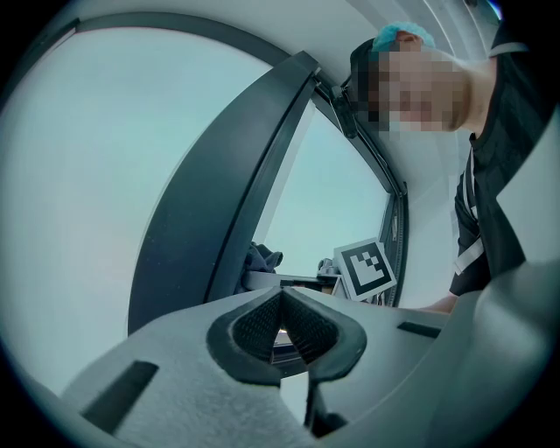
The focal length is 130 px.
depth from camera for point (305, 128)
Around 41.0 cm.
depth from camera for point (225, 204)
Around 13.7 cm.
depth from camera for the cloth at (261, 258)
Around 19.4 cm.
